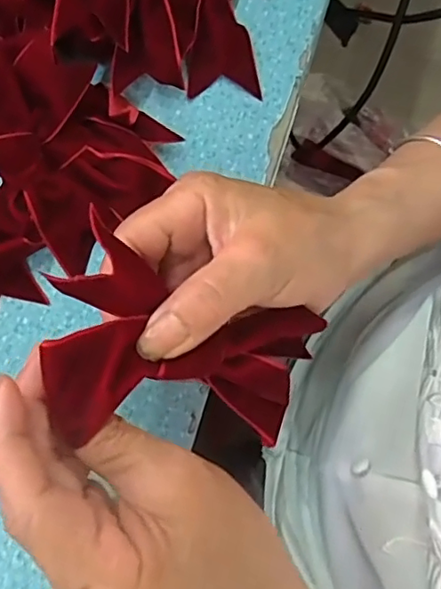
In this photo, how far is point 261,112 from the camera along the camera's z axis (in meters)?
0.311

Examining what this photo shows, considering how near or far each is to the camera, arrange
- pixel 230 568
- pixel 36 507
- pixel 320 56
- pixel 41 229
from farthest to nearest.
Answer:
pixel 320 56 > pixel 41 229 > pixel 230 568 > pixel 36 507

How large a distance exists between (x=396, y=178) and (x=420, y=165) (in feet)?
0.064

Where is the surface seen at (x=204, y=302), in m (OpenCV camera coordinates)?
(-0.008, 0.001, 0.221)

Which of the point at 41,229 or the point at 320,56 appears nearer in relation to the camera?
the point at 41,229

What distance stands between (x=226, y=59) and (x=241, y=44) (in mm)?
14

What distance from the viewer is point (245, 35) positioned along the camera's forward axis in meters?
0.307

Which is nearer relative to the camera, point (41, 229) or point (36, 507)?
point (36, 507)

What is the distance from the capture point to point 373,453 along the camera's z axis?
306 mm

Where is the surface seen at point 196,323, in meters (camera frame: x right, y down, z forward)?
(-0.010, 0.009, 0.223)

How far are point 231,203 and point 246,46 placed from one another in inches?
4.73

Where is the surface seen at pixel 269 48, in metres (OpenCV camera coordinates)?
(0.028, -0.142, 0.314)

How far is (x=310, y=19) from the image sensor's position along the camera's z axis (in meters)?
0.320

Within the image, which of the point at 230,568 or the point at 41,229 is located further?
the point at 41,229

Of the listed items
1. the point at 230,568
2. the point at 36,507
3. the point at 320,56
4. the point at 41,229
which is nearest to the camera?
the point at 36,507

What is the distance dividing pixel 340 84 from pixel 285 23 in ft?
2.205

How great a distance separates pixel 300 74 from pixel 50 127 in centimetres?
14.5

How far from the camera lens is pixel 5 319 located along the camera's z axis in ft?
0.919

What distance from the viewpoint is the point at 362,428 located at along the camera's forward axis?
314mm

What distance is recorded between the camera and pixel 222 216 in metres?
0.242

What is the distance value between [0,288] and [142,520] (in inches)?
5.33

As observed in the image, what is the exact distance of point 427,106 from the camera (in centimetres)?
105.7

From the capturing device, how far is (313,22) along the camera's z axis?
12.62 inches
